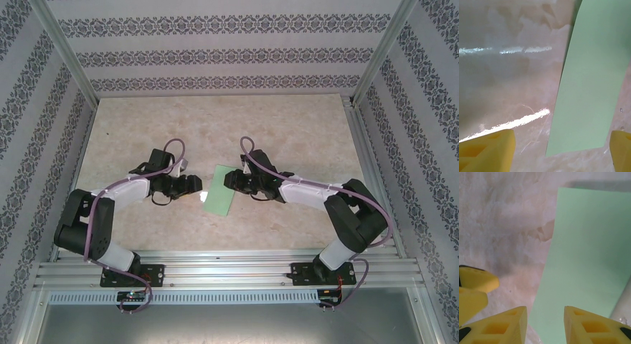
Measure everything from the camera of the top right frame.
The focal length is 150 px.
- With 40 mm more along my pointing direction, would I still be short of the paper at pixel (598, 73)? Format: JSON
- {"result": true}
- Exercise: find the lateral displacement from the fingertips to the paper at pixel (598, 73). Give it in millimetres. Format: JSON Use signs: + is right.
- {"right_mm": 44}
